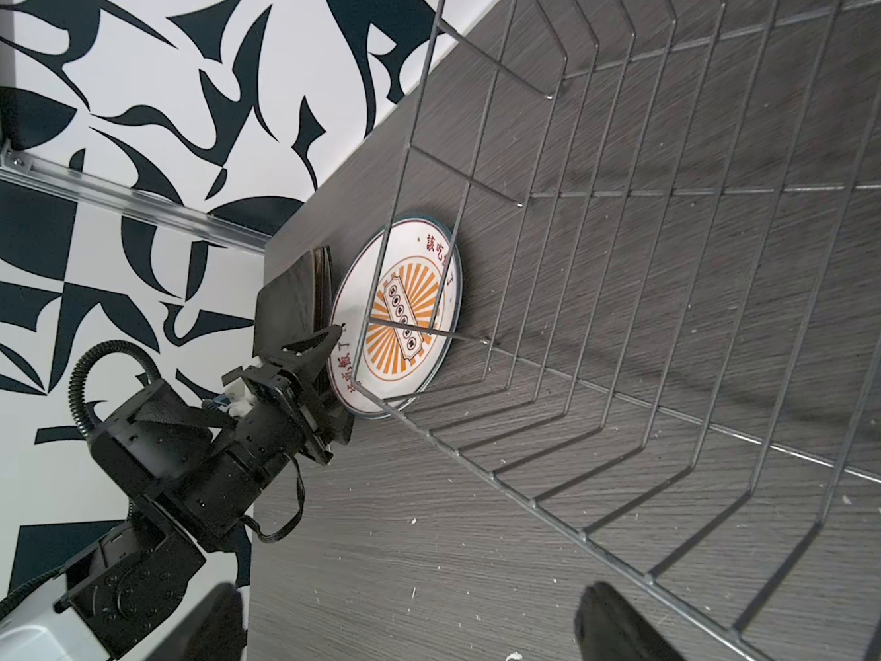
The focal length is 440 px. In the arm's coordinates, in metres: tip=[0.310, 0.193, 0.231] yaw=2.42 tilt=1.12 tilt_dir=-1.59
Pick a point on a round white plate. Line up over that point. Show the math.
Round white plate: pixel (404, 355)
Spot straight below the gripper: (756, 538)
Offset right in the image ≈ -0.270 m
Offset up in the image ≈ 0.148 m
Image right, in the arm's axes = (cos(yaw), sin(yaw)) = (cos(2.42), sin(2.42)) = (-0.751, 0.661)
Image up, in the arm's axes = (-sin(yaw), cos(yaw)) = (-0.661, -0.751)
Move = offset right × image right + offset up × image up = -0.270 × (-0.751, 0.661) + 0.148 × (-0.661, -0.751) = (0.105, -0.290) m
Goal = tip + move = (0.310, 0.193) + (0.105, -0.290) = (0.415, -0.097) m
Distance to move = √(0.105² + (-0.290)²) = 0.308 m
Lined up before the move (within 0.02 m)? 0.308 ≥ 0.02, so no
